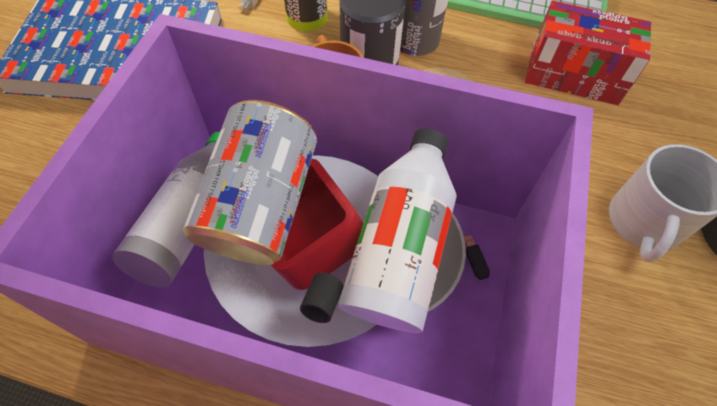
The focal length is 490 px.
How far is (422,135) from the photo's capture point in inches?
16.13

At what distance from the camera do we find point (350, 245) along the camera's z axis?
1.307 feet

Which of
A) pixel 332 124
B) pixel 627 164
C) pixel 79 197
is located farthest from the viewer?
pixel 627 164

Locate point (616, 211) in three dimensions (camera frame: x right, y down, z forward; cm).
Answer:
(27.5, 0.9, 52.5)

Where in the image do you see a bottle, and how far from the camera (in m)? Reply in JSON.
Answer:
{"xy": [164, 224], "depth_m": 0.397}

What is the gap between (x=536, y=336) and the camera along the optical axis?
0.345 meters

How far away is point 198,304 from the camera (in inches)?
18.87

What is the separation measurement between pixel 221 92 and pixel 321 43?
13.2 cm

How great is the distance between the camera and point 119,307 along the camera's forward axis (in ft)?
1.002

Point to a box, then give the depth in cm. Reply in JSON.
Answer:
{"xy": [588, 52], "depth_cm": 57.2}

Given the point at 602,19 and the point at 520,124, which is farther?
the point at 602,19

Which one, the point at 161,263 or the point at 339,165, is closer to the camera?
the point at 161,263

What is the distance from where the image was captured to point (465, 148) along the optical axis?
0.460 meters

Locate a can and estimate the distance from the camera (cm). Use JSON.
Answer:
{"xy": [373, 27], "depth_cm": 54.1}

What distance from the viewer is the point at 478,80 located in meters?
0.640

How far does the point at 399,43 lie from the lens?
58.9 cm

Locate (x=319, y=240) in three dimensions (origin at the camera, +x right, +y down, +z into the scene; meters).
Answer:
(-0.031, 0.029, 0.387)

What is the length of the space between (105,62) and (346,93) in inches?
13.78

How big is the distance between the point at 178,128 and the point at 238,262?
158mm

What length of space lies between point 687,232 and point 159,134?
51.7 centimetres
